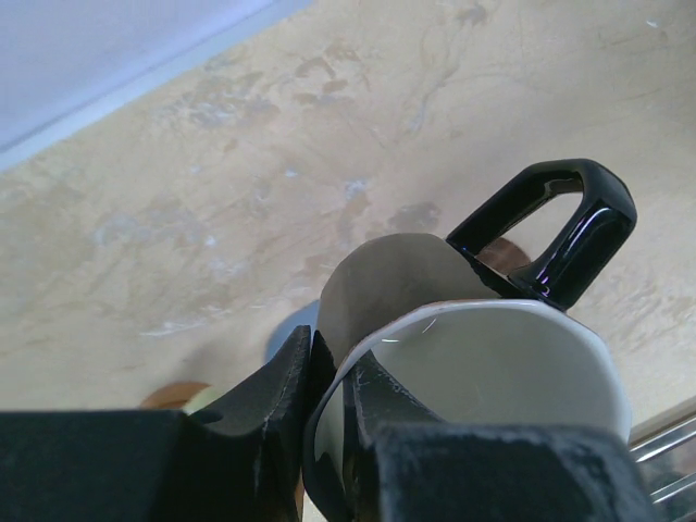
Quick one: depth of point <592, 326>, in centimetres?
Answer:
30.3 cm
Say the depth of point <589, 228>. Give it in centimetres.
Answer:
9.9 cm
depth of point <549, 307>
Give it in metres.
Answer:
0.098 m
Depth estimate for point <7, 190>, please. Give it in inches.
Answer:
12.2 in
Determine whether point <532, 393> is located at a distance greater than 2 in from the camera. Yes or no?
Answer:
yes
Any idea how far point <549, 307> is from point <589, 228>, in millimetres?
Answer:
21 mm
